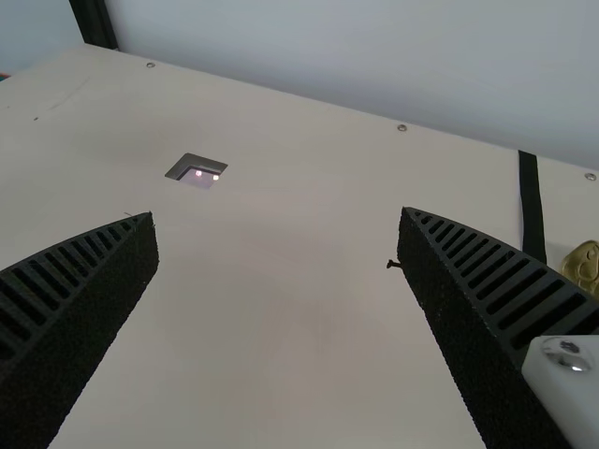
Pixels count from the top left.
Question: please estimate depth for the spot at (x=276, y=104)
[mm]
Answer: approximately 575 mm

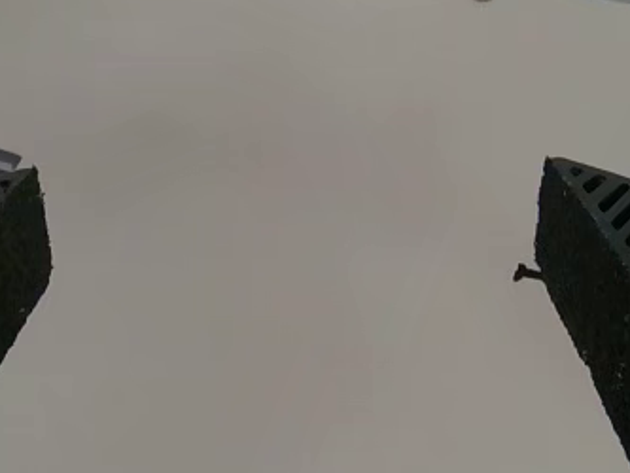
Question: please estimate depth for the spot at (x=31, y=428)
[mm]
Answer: approximately 311 mm

